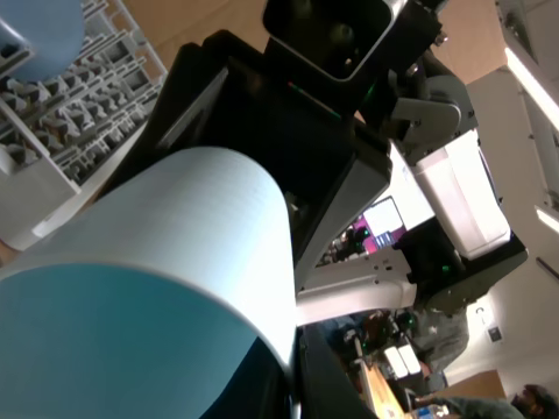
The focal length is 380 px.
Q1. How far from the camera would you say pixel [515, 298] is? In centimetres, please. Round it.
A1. 425

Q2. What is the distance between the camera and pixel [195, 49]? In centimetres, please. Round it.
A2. 15

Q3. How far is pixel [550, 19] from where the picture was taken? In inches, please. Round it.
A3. 111

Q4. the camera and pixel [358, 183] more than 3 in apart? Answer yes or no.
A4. Yes.

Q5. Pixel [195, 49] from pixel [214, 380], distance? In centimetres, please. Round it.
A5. 12

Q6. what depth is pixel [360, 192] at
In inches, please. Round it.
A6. 6

